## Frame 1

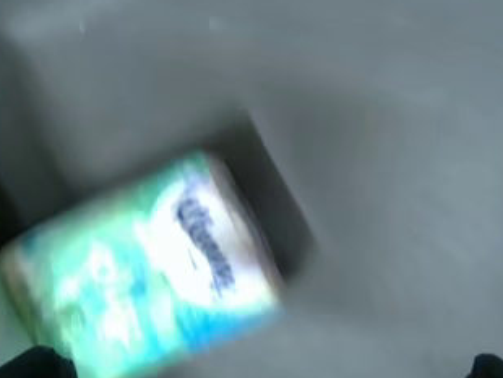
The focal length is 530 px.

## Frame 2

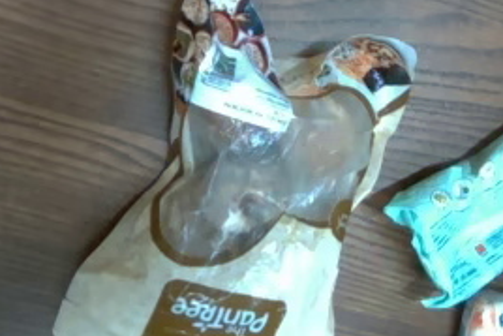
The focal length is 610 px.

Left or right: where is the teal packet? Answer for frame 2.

right

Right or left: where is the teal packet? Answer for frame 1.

left

